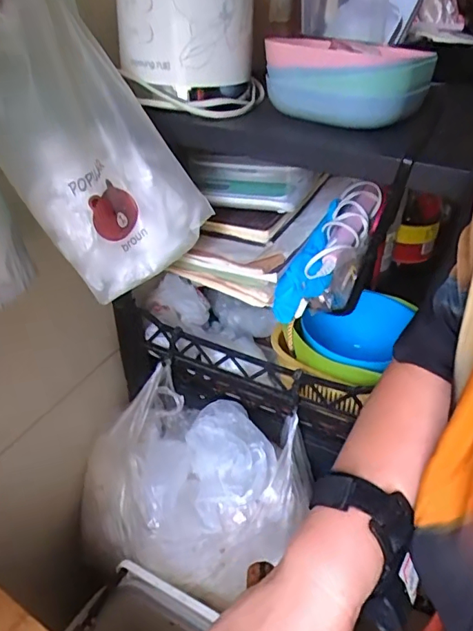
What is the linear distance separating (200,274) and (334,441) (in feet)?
0.94

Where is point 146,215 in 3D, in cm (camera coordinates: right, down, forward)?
(-7.8, -8.6, 43.1)

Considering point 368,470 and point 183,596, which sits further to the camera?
point 183,596

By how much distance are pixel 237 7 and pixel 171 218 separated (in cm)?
21.1

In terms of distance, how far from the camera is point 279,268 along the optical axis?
0.47 metres

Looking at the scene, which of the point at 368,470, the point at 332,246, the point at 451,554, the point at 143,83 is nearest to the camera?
the point at 451,554

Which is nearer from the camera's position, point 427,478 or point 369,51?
point 427,478

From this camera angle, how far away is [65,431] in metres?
0.68

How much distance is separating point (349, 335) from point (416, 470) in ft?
1.19

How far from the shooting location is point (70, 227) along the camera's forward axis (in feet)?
1.31

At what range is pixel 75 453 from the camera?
708 mm

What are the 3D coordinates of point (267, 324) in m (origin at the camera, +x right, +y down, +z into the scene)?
(0.045, 0.012, 0.720)

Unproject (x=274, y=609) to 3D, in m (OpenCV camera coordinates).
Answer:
(0.023, 0.174, 0.296)

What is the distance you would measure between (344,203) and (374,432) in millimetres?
279

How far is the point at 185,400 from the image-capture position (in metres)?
0.68

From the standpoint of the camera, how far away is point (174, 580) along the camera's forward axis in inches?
22.99

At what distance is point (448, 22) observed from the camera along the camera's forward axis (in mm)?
756

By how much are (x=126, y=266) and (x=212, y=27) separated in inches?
8.92

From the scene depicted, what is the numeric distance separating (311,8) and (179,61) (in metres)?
0.27

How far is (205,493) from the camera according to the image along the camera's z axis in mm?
572

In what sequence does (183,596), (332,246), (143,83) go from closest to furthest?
(143,83), (332,246), (183,596)

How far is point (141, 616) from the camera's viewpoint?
1.934 ft

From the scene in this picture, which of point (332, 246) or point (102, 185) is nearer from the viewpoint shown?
point (102, 185)
